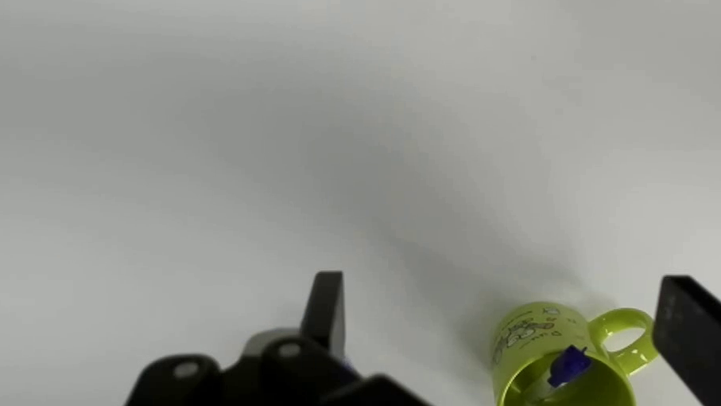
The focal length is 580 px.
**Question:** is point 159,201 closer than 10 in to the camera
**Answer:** Nope

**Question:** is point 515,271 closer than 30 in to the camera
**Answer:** Yep

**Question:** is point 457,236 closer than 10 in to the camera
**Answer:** Nope

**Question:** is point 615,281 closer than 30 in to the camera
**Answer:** Yep

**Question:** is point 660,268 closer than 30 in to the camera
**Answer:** Yep

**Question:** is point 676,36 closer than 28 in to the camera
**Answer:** Yep

